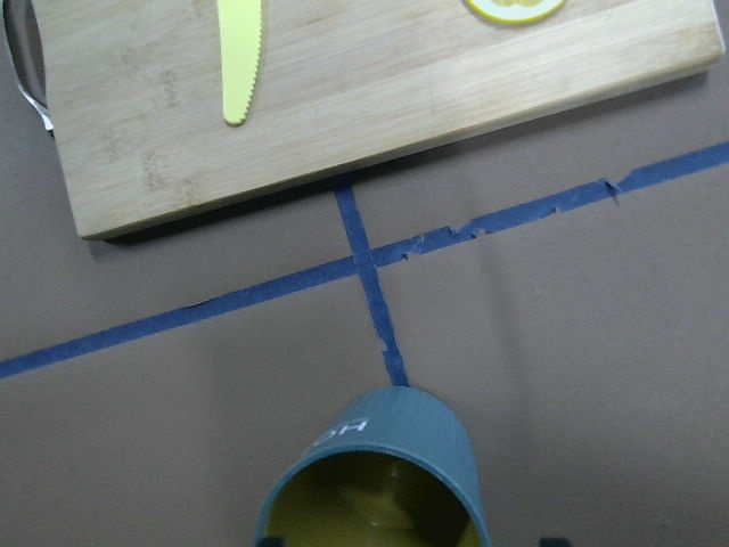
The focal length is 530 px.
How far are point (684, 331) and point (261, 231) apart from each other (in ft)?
0.714

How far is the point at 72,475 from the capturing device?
11.89 inches

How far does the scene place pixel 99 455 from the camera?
299 millimetres

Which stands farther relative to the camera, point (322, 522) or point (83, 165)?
point (83, 165)

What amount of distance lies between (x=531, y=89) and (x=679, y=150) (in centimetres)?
7.8

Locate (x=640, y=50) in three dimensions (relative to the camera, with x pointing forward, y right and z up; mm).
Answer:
(240, 126, 101)

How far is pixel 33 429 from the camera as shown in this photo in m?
0.305

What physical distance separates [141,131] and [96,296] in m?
0.097

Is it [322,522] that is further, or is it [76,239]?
[76,239]

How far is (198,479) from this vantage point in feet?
0.955

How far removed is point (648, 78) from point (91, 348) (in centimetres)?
32.0

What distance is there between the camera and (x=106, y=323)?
0.297 m

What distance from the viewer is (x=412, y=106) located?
256 mm

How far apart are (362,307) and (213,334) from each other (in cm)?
8.4

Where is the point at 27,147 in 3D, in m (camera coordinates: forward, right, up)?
(0.302, -0.194, 0.071)

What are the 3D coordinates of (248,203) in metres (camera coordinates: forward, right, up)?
(0.284, -0.063, 0.037)

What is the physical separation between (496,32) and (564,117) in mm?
53

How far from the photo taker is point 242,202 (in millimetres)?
285

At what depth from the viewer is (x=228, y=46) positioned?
0.268 meters

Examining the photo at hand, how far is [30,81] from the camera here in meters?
0.300

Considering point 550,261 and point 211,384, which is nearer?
point 550,261
